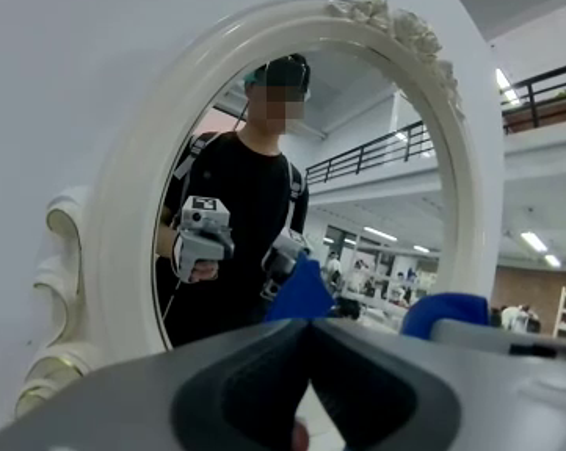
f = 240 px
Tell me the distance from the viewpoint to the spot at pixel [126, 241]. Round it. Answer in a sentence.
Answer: In camera coordinates, the spot at pixel [126, 241] has a depth of 7 inches.
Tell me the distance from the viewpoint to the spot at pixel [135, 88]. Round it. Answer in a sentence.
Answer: In camera coordinates, the spot at pixel [135, 88] has a depth of 7 inches.
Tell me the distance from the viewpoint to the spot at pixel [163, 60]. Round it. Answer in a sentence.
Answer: In camera coordinates, the spot at pixel [163, 60] has a depth of 8 inches.
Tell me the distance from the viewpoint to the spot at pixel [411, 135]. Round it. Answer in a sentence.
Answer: In camera coordinates, the spot at pixel [411, 135] has a depth of 124 inches.
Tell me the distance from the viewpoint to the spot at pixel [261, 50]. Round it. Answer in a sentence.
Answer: In camera coordinates, the spot at pixel [261, 50] has a depth of 8 inches.
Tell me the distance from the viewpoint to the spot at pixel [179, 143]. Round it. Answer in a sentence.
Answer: In camera coordinates, the spot at pixel [179, 143] has a depth of 8 inches.
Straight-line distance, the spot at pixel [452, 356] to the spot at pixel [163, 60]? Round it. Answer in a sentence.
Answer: The Euclidean distance from the spot at pixel [452, 356] to the spot at pixel [163, 60] measures 12 inches.
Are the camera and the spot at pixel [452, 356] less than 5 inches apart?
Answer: yep
